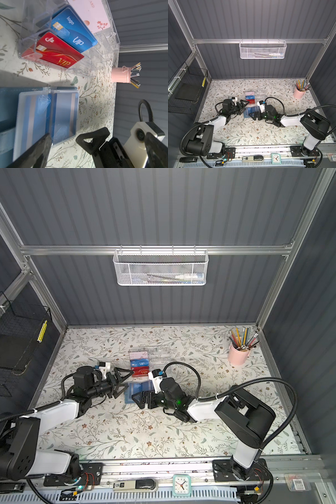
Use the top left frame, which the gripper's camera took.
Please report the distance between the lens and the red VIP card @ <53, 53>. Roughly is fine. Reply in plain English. Somewhere near 15 cm.
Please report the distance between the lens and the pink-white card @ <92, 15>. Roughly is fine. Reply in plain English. Somewhere near 15 cm.
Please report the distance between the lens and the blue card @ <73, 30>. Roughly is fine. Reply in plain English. Somewhere near 14 cm.
